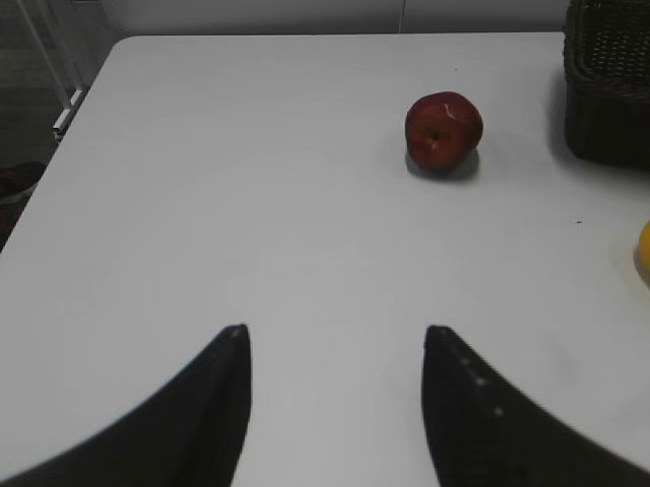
**hey which is further back, pixel <176, 438> or the red apple at <444, 131>**
The red apple at <444, 131>

**At what distance from the camera does pixel <156, 215> appear? A rough figure will do.**
47 cm

**What is the depth value of pixel <303, 326>? A rough figure will do.**
39 cm

**What's the depth of pixel <417, 63> in this frame? A rough figure will do.**
62 cm

**Camera distance of pixel <517, 340>? A rough figure will do.**
38 cm

**Pixel <371, 251> closer than 83 cm to the lens?**
Yes

